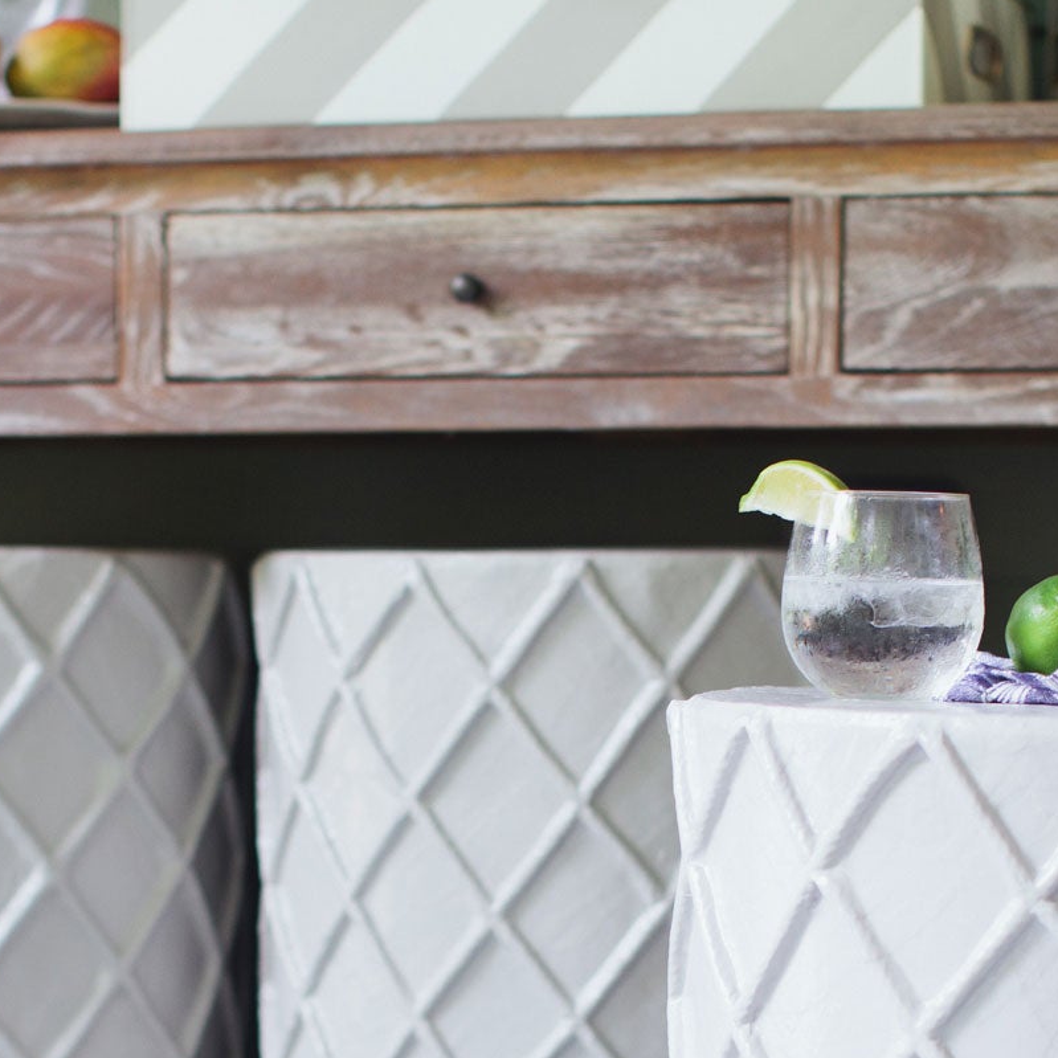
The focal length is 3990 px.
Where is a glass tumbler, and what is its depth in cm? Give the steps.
Location: (886, 596)
Opposite edges: (838, 695), (934, 493)
Apparent span = sqrt((934 - 838)^2 + (695 - 493)^2) = 224 px
Real span: about 9.3 cm
Depth = focal length * real span / apparent span = 3990 * 9.3 / 224 = 165.7 cm
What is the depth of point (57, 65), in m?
2.276
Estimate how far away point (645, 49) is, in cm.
205.7
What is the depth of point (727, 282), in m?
2.028
